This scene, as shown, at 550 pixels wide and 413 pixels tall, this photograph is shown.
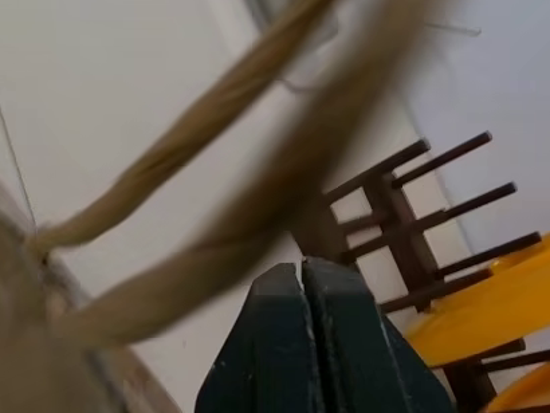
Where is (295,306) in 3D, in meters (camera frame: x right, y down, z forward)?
(0.003, 0.014, 0.075)

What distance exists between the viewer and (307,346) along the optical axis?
0.226 feet

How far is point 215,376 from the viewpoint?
67 mm

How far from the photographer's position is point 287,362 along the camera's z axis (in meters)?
0.07

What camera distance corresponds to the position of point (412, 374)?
0.221 ft

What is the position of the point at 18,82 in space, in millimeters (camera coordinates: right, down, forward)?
(-120, -58, 241)

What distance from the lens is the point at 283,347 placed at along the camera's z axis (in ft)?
0.22

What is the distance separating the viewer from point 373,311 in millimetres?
73

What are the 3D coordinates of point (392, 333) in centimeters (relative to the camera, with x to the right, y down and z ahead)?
(1.6, 1.7, 7.2)

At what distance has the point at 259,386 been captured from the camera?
63 millimetres

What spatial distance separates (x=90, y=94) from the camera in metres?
0.27

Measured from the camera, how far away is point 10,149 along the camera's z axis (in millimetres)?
216
